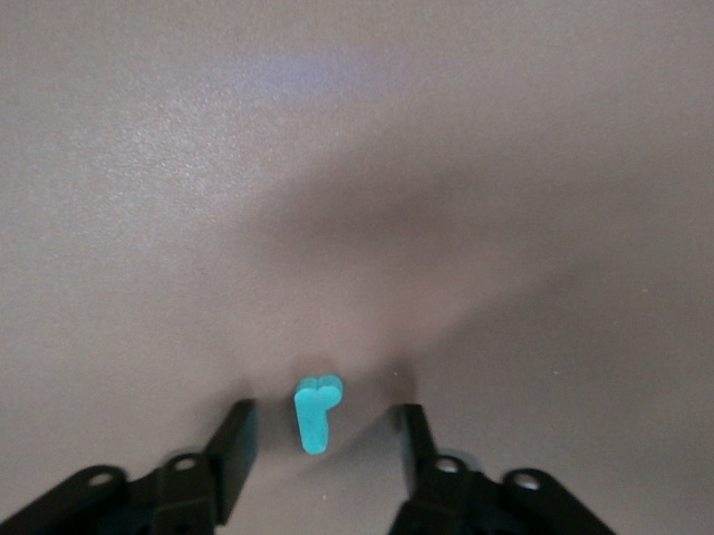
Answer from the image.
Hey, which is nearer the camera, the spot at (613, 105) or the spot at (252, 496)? The spot at (613, 105).
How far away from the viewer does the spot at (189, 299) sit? Around 14.6 centimetres.
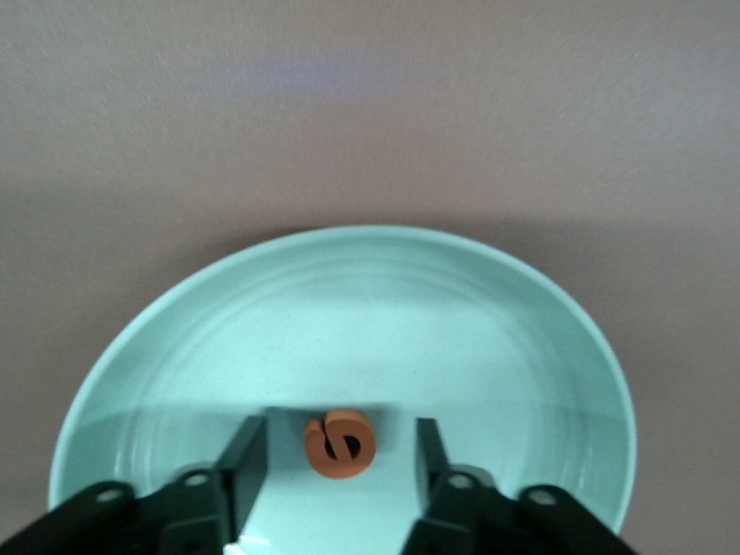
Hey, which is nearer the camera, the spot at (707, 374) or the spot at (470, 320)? The spot at (470, 320).
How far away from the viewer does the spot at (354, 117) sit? Around 14.6 centimetres.
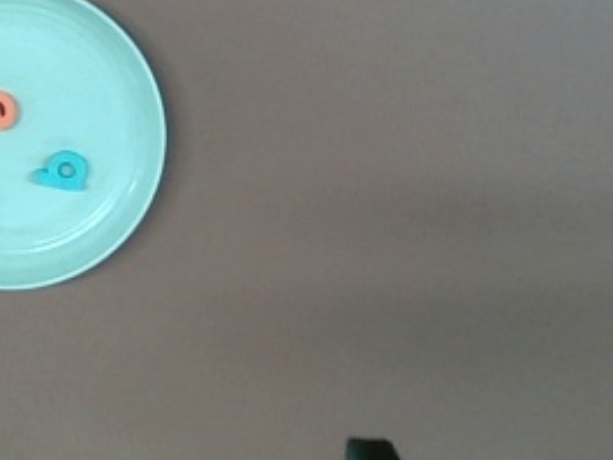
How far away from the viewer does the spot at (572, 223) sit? Around 65.0 centimetres.
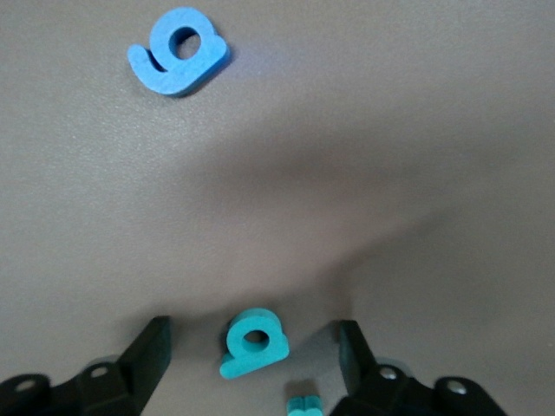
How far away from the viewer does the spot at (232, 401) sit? Around 15.7 centimetres.
